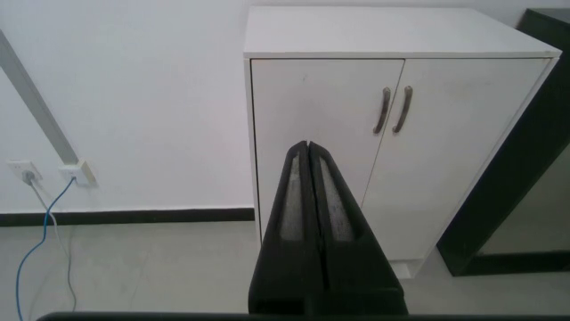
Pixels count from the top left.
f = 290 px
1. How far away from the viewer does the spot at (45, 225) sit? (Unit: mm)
1095 mm.
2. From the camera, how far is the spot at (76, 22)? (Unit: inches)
25.7 in.
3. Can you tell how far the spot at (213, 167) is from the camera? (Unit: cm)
96.2 cm.
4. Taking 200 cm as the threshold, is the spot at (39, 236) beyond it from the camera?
No.
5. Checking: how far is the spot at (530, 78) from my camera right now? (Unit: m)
0.499 m.
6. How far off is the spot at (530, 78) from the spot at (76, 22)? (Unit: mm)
920 mm.
